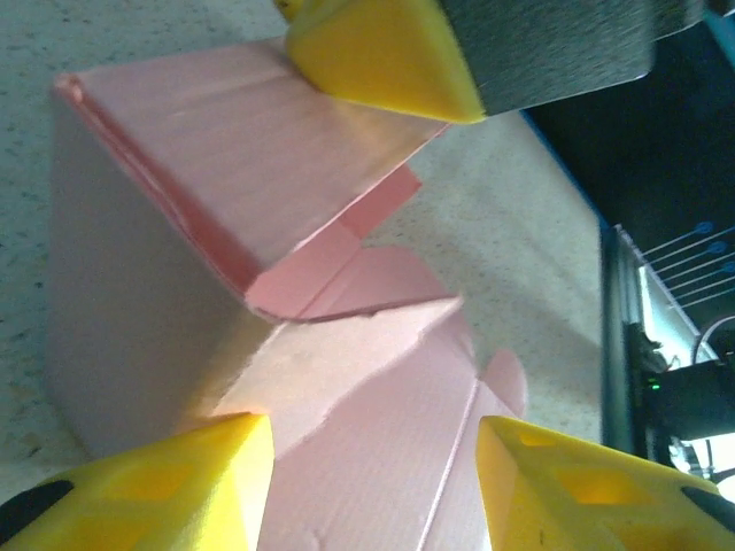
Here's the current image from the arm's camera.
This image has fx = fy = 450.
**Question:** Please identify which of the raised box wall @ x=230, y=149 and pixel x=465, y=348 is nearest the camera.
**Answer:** The raised box wall @ x=230, y=149.

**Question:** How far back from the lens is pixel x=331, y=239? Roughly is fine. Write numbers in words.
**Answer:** Two hundred thirty millimetres.

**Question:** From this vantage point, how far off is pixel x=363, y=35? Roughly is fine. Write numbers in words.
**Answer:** Seventy-nine millimetres.

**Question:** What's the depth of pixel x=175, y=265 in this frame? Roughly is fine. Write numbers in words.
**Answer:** Sixty-two millimetres.

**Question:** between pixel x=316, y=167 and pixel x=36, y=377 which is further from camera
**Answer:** Pixel x=36, y=377.

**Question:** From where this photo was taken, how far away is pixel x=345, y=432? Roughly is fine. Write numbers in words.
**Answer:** One hundred eighty-five millimetres.

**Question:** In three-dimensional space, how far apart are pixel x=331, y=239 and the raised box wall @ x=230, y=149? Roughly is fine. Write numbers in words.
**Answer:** One hundred sixty millimetres.

